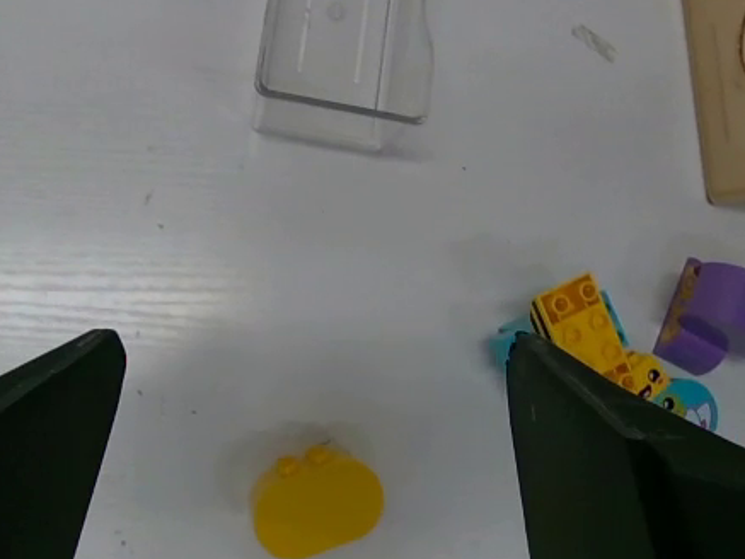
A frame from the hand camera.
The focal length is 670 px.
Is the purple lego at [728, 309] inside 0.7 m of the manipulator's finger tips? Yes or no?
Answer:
yes
